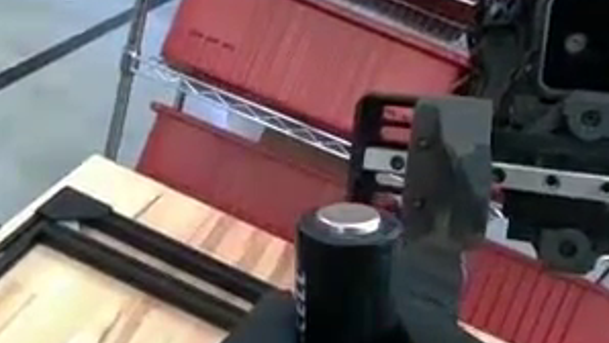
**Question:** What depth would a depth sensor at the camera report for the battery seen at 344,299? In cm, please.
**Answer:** 8.7 cm.

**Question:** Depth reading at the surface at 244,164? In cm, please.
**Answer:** 138.6 cm.

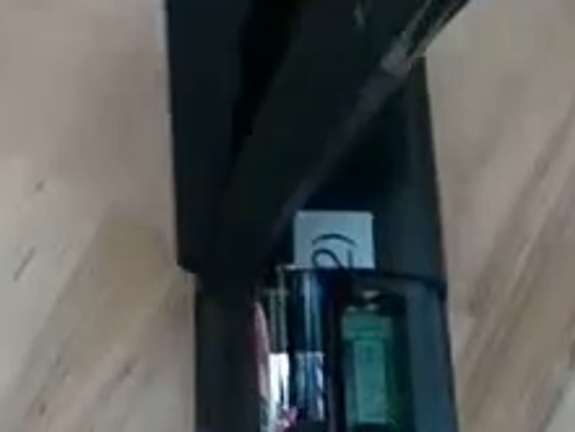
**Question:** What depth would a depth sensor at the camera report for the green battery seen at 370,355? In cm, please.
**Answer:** 12.3 cm.

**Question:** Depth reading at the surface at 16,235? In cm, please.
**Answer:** 15.0 cm.

